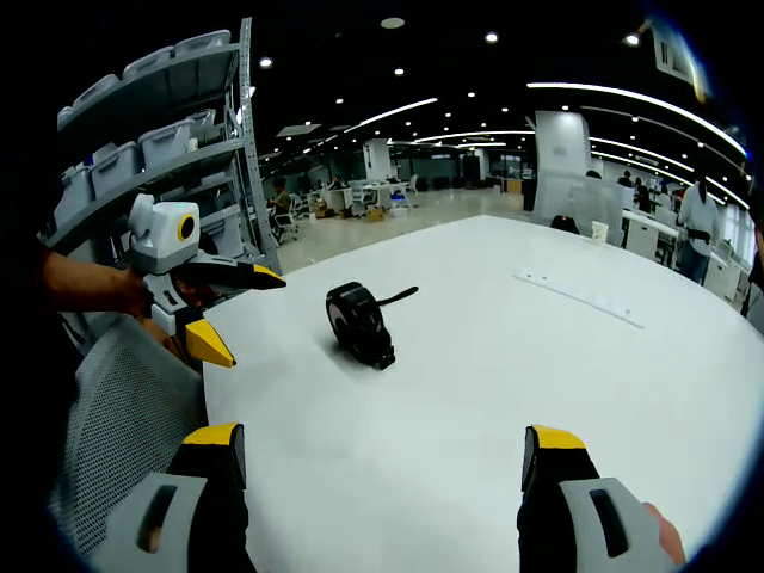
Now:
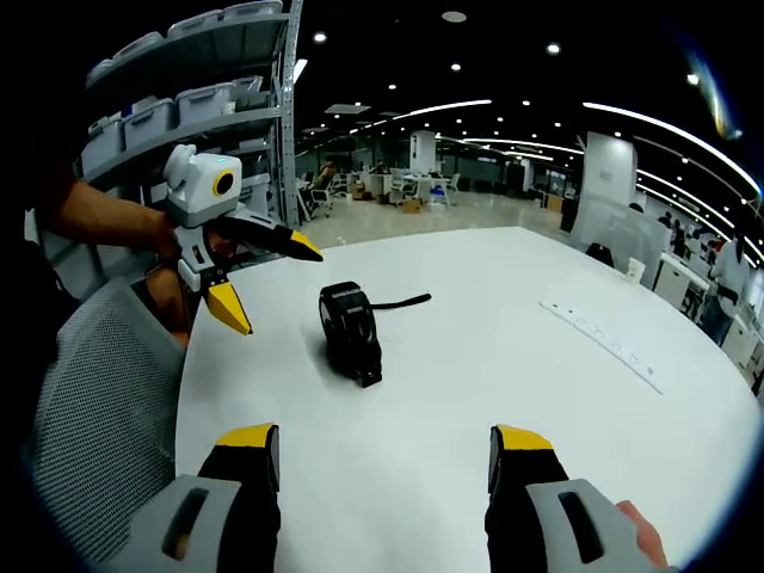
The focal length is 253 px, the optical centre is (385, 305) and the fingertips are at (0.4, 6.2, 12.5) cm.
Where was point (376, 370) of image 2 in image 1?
[389, 352]
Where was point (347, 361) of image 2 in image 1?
[363, 349]
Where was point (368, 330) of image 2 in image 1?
[377, 319]
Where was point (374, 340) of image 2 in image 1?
[382, 328]
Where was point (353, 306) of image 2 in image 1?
[362, 299]
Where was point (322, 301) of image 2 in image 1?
[331, 302]
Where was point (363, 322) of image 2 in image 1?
[372, 312]
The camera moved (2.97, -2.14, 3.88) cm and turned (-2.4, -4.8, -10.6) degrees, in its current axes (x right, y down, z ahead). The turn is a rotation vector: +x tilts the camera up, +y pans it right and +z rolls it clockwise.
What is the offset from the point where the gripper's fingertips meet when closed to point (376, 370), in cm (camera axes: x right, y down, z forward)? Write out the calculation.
Same point in image 1: (389, 352)
Lens distortion: small
Without the rotation = (389, 352) rotated by (2.4, 4.8, 10.6) degrees = (402, 343)
Parallax in y = 343 − 370 = -27 px
Pixels from centre = 343 − 305 = 38 px
Depth = (focal length × move down − pixels from centre × move ahead) ÷ parallax = (253 × (-2.14) − 38 × 3.88) ÷ (-27) = (-541.42 − 147.44) ÷ (-27) = -688.86 ÷ (-27) = 25.5 cm
Right of the camera ≈ -1.0 cm
Down from the camera ≈ 6.7 cm
Offset = (right, down, depth) − fingertips = (-1.0, 6.7, 25.5) − (0.4, 6.2, 12.5) = (-1.4, 0.5, 13.0) cm
Would the fingertips close on that exact spot? no
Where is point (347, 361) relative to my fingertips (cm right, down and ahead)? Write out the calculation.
Same point in image 1: (363, 349)
Lens distortion: small
Without the rotation = (363, 349) rotated by (2.4, 4.8, 10.6) degrees = (378, 335)
Parallax in x = 378 − 347 = 31 px
Pixels from centre = 378 − 385 = -7 px
Depth = (focal length × move right − pixels from centre × move ahead) ÷ parallax = (253 × 2.97 − (-7) × 3.88) ÷ 31 = (751.41 − (-27.16)) ÷ 31 = 778.57 ÷ 31 = 25.1 cm
Right of the camera ≈ -3.9 cm
Down from the camera ≈ 5.7 cm
Offset = (right, down, depth) − fingertips = (-3.9, 5.7, 25.1) − (0.4, 6.2, 12.5) = (-4.3, -0.5, 12.6) cm
Would the fingertips close on that exact spot? no
